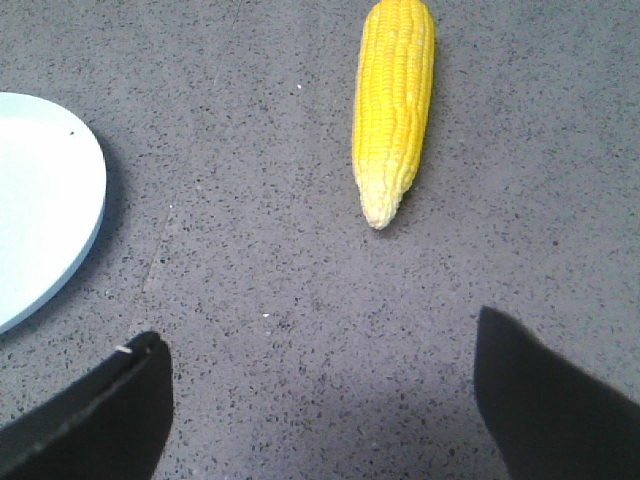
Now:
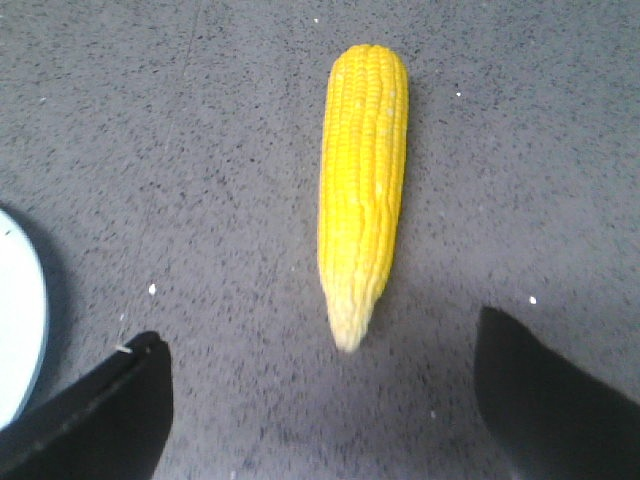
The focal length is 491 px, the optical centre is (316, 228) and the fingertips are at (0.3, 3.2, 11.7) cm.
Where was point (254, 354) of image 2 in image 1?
[290, 240]
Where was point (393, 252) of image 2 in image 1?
[420, 153]
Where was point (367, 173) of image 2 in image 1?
[399, 84]
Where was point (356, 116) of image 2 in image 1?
[390, 42]
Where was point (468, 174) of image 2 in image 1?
[486, 112]
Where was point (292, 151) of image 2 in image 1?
[327, 88]
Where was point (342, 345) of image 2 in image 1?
[374, 220]
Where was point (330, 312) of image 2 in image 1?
[363, 196]
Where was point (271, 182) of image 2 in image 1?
[308, 111]
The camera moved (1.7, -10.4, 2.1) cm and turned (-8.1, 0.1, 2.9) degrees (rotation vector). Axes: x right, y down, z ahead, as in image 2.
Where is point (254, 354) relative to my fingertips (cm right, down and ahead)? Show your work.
In image 1: (290, 240)
Lens distortion: small
With the camera's turn undone = (290, 240) rotated by (8.1, -0.1, -2.9) degrees = (288, 172)
Parallax in y = 172 - 354 = -182 px
Pixels from centre = 172 - 228 = -56 px
Depth = (focal length * move down - pixels from centre * move ahead) / parallax = (491 * (-10.4) - (-56) * 2.1) / (-182) = (-5106.4 - (-117.6)) / (-182) = -4988.8 / (-182) = 27.4 cm
Right of the camera = (x - centre x) * depth / focal length = (254 - 316) * 27.4 / 491 = -3.5 cm
Down from the camera = (y - centre y) * depth / focal length = (354 - 228) * 27.4 / 491 = 7.0 cm
Offset = (right, down, depth) - fingertips = (-3.5, 7.0, 27.4) - (0.3, 3.2, 11.7) = (-3.8, 3.8, 15.7) cm
Is that point where the fingertips would close? no
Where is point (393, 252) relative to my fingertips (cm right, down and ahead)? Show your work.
In image 1: (420, 153)
Lens distortion: small
With the camera's turn undone = (420, 153) rotated by (8.1, -0.1, -2.9) degrees = (417, 75)
Parallax in y = 75 - 252 = -177 px
Pixels from centre = 75 - 228 = -153 px
Depth = (focal length * move down - pixels from centre * move ahead) / parallax = (491 * (-10.4) - (-153) * 2.1) / (-177) = (-5106.4 - (-321.3)) / (-177) = -4785.1 / (-177) = 27.0 cm
Right of the camera = (x - centre x) * depth / focal length = (393 - 316) * 27.0 / 491 = 4.2 cm
Down from the camera = (y - centre y) * depth / focal length = (252 - 228) * 27.0 / 491 = 1.3 cm
Offset = (right, down, depth) - fingertips = (4.2, 1.3, 27.0) - (0.3, 3.2, 11.7) = (3.9, -1.9, 15.3) cm
Is that point where the fingertips would close? no
